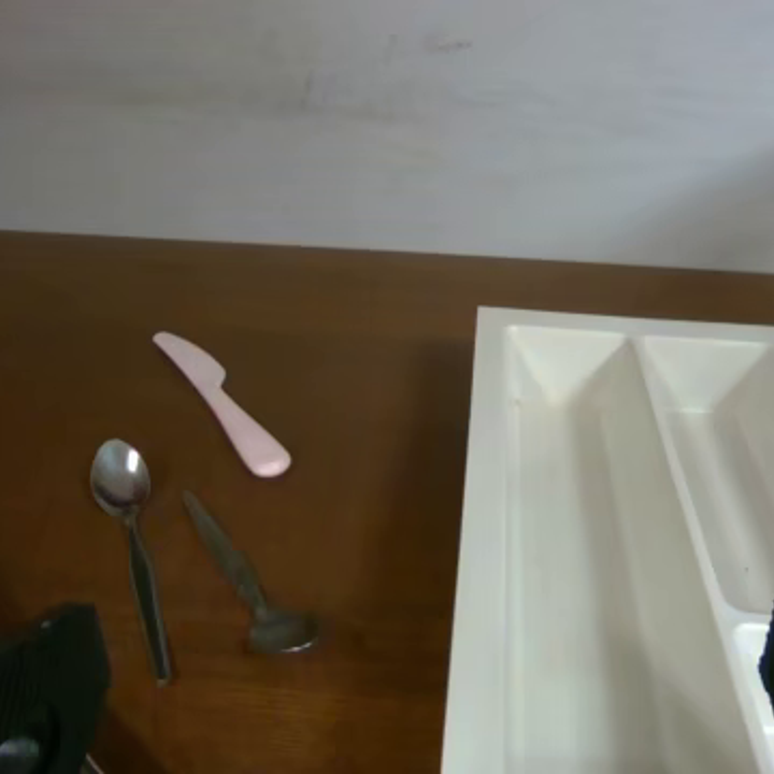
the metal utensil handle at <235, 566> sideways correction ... Left 0.094 m.
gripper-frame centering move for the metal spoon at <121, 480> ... Left 0.160 m, then down 0.121 m.
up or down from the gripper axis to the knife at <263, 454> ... Down.
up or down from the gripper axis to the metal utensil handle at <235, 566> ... Down.
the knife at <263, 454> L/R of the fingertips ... Left.
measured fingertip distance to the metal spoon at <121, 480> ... 0.298 m.
